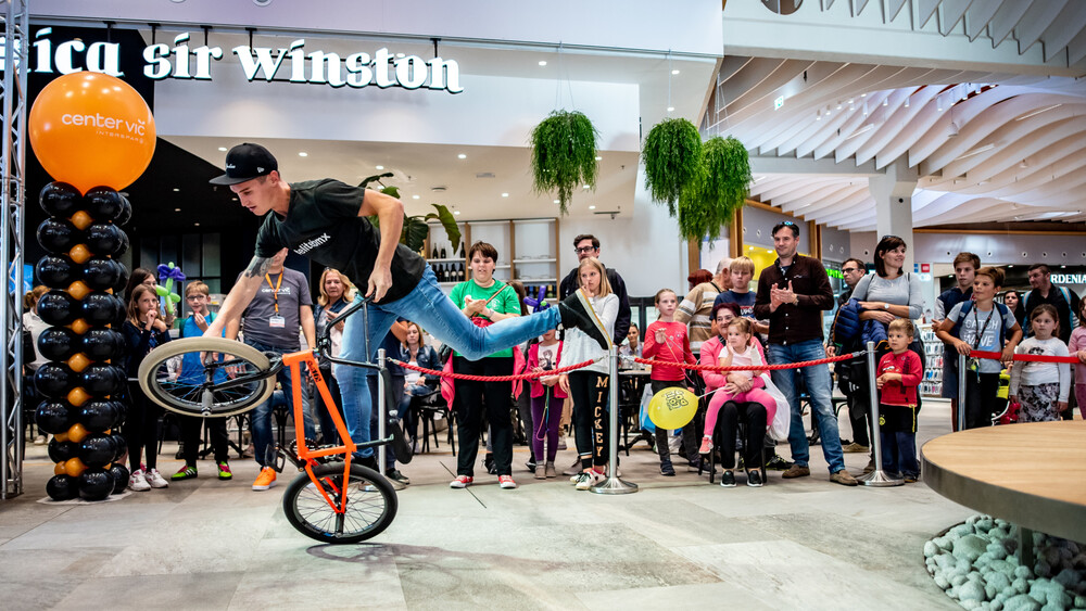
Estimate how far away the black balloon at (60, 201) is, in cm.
396.9
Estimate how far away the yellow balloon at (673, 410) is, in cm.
417.8
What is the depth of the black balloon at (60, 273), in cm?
394.1
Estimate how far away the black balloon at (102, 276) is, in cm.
402.0
